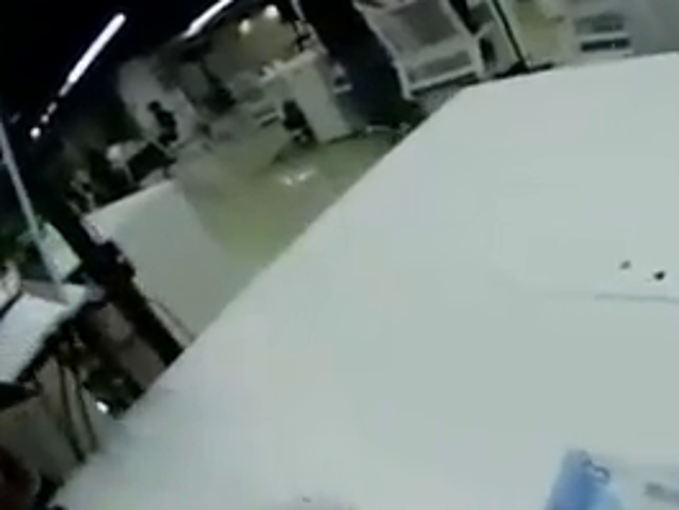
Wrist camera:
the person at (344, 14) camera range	3.27 m.
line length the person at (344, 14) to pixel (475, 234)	3.15 m.
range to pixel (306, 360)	0.50 m.
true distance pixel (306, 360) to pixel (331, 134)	4.05 m.
